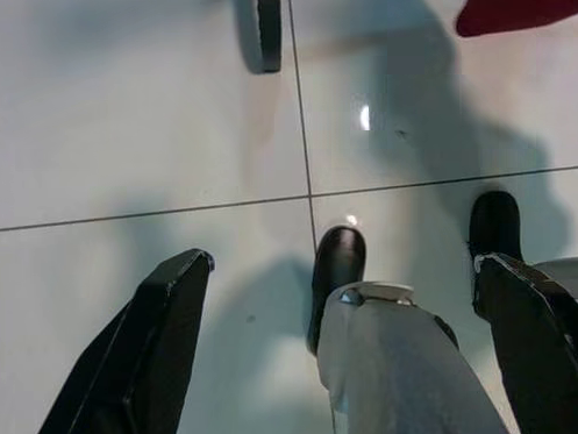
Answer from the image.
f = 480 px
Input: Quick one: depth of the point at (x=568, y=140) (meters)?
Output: Around 0.630 m.
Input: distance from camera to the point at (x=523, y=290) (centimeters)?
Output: Around 9.1 cm.
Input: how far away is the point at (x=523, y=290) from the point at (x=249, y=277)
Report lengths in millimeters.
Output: Around 567 mm.
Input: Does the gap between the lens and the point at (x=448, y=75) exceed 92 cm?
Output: No.
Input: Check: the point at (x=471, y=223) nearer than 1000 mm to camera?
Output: Yes.
